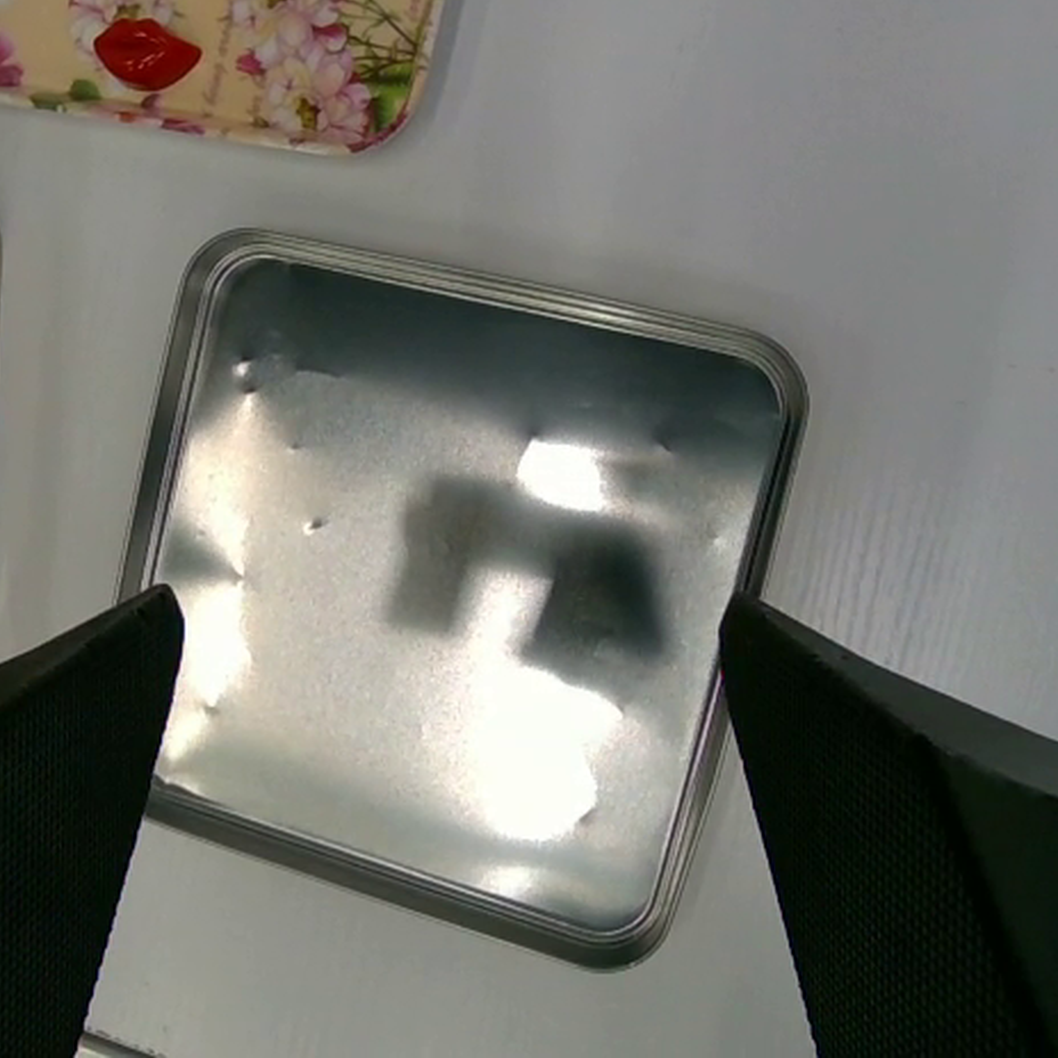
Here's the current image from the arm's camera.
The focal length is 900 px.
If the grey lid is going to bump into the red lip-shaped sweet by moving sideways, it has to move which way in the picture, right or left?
left
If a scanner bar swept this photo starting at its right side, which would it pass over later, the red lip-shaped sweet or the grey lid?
the red lip-shaped sweet
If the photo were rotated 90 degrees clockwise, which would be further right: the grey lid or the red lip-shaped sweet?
the red lip-shaped sweet
